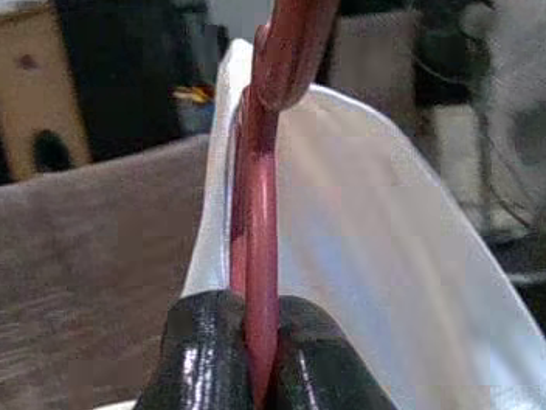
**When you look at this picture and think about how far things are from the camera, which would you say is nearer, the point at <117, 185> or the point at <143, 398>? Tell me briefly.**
Going with the point at <143, 398>.

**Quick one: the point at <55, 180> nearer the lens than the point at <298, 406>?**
no

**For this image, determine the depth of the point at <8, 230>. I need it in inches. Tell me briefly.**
I'd say 21.4 in.

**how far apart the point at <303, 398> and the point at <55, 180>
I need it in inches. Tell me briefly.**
approx 21.6 in

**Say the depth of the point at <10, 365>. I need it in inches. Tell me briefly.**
About 20.6 in.

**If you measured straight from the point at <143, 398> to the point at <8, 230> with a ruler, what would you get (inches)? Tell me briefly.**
approx 20.6 in

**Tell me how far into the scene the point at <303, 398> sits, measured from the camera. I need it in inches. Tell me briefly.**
Its depth is about 2.7 in.

